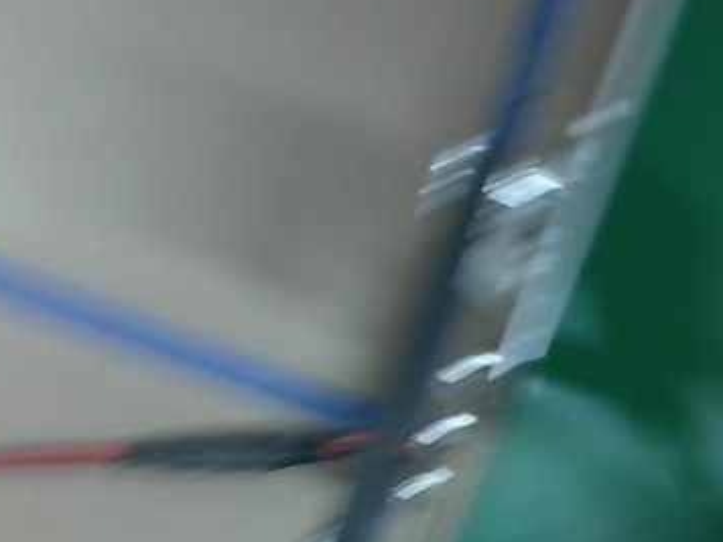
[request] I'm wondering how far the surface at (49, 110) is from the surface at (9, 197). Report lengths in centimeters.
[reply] around 2.9 cm
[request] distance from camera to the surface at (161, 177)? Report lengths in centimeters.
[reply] around 28.5 cm
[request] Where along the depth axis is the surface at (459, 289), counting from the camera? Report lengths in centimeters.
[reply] around 26.2 cm
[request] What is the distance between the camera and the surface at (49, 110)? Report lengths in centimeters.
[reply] around 28.9 cm
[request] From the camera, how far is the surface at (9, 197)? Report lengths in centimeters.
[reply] around 29.4 cm
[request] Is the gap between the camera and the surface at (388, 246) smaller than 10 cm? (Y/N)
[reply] N
